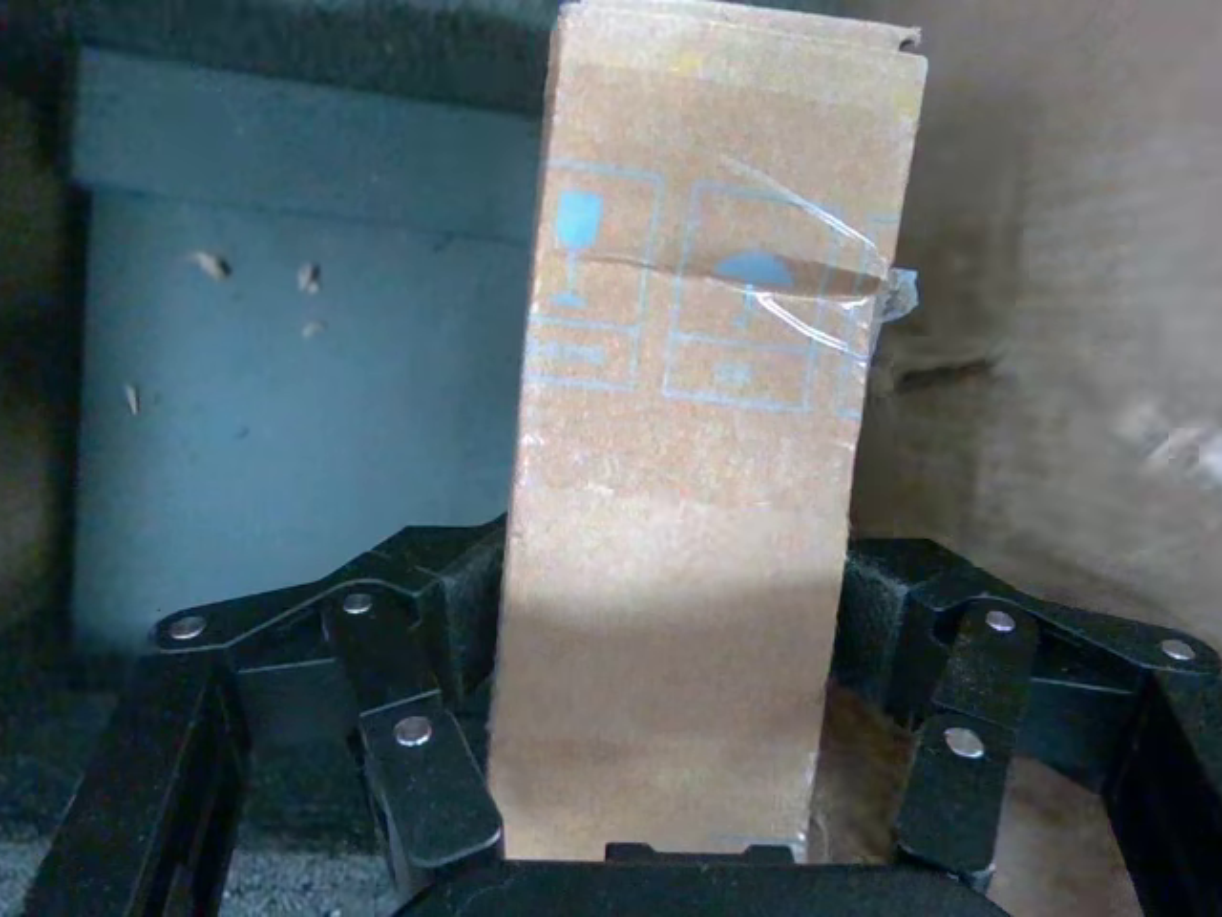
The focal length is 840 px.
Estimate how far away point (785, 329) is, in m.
0.123
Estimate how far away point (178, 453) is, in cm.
31.7
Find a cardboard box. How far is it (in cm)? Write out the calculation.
Position in the image: (692, 480)
Edge pixels: (521, 420), (853, 452)
Apparent size = √((853 − 521)² + (452 − 420)²) = 334 px
Actual size ≈ 5.0 cm
Distance = focal length × actual size ÷ apparent size = 840 × 5.0 ÷ 334 = 12.6 cm
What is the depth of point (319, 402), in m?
0.318
